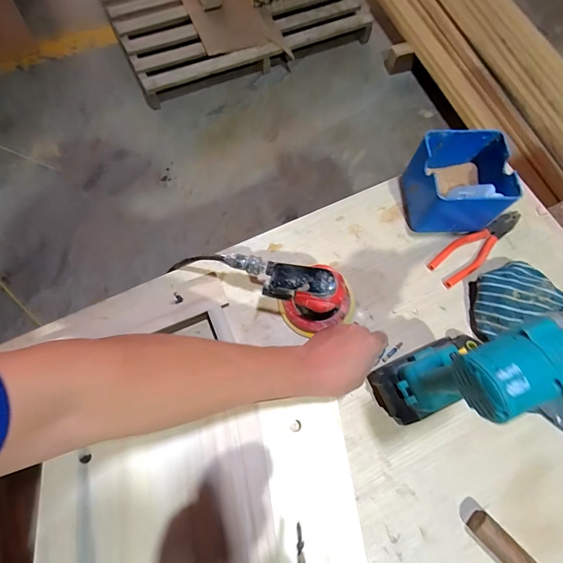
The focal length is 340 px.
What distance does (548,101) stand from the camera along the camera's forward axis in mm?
1514

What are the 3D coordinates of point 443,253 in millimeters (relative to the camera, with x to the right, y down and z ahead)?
(265, -46, 549)

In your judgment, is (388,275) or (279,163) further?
(279,163)

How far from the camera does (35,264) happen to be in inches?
50.40

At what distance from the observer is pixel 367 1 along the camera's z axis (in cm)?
184.7

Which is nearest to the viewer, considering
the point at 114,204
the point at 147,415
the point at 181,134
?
the point at 147,415

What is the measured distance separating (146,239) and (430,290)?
115.7cm

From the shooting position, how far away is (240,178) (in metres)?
1.486

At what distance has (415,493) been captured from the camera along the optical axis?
0.439 meters

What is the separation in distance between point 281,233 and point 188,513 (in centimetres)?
40.2

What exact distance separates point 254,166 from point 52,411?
1.408 m

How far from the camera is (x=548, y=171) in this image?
1.286 meters

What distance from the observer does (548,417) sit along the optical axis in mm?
475

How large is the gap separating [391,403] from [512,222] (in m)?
0.386

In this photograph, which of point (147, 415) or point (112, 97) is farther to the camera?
point (112, 97)

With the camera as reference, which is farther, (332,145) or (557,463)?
(332,145)

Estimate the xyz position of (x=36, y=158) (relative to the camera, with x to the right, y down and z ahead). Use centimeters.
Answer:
(-103.8, -52.0, 141.9)

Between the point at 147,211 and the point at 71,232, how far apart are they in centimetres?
29.6

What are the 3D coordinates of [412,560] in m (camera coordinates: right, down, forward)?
(0.162, 0.346, 0.416)

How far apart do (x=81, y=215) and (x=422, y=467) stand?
4.690 feet

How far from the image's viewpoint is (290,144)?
5.095 ft

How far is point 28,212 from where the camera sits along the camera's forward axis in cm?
133.5

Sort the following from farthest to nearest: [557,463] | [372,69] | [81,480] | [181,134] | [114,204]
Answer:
[372,69] > [181,134] > [114,204] > [557,463] > [81,480]
